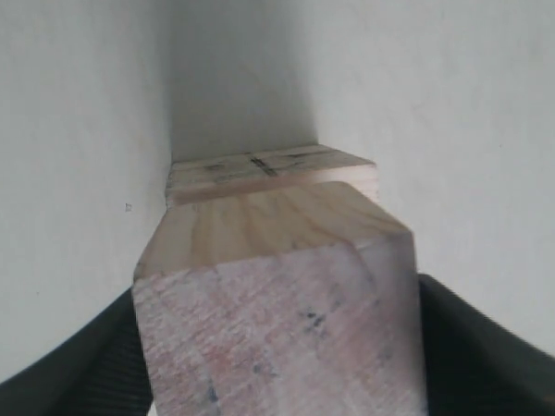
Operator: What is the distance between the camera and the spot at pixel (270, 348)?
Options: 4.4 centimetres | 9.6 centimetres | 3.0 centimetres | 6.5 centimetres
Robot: 9.6 centimetres
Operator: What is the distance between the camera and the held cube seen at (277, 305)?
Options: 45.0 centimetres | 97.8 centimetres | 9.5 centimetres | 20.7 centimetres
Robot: 9.5 centimetres
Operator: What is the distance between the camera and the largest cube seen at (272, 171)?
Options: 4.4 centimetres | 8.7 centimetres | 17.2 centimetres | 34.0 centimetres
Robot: 17.2 centimetres
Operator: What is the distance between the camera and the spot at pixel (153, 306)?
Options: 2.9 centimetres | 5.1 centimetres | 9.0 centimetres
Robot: 9.0 centimetres
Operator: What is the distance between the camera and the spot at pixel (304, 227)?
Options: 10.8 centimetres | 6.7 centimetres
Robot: 10.8 centimetres
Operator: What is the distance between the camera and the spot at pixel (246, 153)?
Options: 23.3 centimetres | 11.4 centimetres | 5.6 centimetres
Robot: 23.3 centimetres
